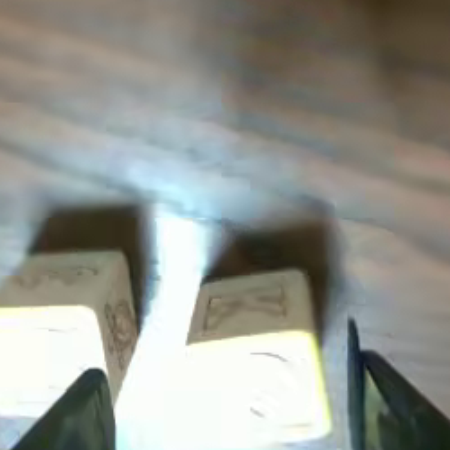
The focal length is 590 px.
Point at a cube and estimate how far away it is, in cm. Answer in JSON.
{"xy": [251, 387], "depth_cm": 13.5}
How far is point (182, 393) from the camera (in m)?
0.138
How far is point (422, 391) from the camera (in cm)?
16.8
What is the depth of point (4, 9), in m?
0.143
